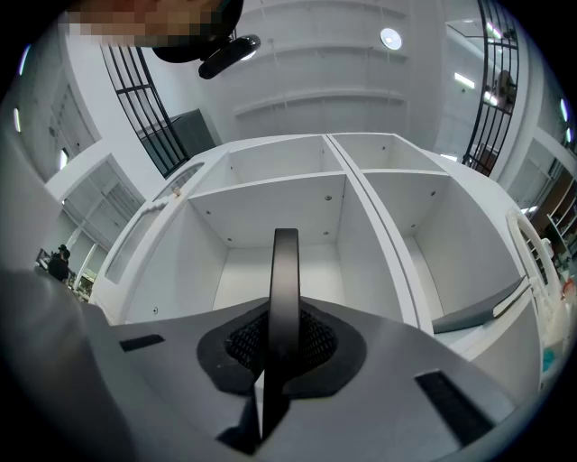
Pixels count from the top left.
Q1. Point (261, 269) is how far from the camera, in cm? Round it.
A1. 42

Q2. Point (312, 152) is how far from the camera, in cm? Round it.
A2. 50

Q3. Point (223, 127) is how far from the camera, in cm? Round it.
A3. 282

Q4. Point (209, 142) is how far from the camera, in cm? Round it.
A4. 285

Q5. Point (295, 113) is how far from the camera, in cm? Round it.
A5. 264

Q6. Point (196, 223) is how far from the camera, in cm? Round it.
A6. 33

